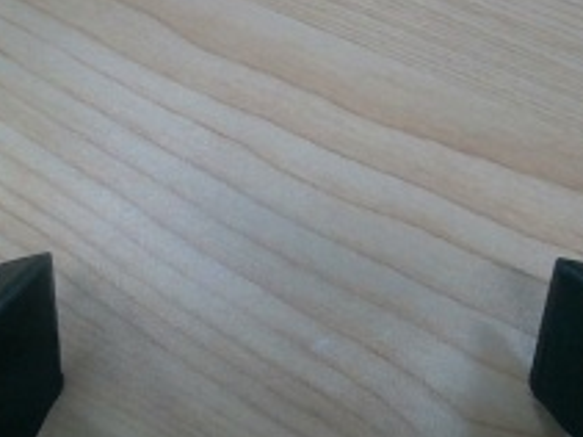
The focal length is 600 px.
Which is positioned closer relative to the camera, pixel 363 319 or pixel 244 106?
pixel 363 319

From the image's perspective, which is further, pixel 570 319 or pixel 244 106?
pixel 244 106

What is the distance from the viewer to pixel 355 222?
121 millimetres

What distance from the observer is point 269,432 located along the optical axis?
0.326 ft

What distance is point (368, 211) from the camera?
0.123 m

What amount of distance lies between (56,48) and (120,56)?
0.61 inches

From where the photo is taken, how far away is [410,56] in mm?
145

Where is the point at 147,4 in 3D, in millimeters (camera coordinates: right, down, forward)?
(-36, -53, 150)

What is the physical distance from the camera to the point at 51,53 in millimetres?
139

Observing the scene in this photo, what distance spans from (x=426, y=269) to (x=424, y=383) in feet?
0.073

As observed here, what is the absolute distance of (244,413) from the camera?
0.101m

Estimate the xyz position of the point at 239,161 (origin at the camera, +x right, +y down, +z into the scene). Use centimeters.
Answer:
(-1.1, -1.2, 12.7)

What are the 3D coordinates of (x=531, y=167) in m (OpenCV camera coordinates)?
(0.050, -0.010, 0.131)

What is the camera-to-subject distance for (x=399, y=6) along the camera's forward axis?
0.504 feet

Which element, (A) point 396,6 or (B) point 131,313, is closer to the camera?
(B) point 131,313

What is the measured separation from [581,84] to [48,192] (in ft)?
0.393

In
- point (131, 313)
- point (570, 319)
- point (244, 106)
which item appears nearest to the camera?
point (570, 319)

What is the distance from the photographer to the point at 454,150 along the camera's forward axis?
13.2 cm

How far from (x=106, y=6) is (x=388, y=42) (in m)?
0.069

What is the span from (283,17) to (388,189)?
0.053m

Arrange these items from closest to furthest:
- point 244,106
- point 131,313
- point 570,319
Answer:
point 570,319 < point 131,313 < point 244,106

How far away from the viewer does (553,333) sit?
8.9 centimetres

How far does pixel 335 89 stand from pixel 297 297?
0.051m
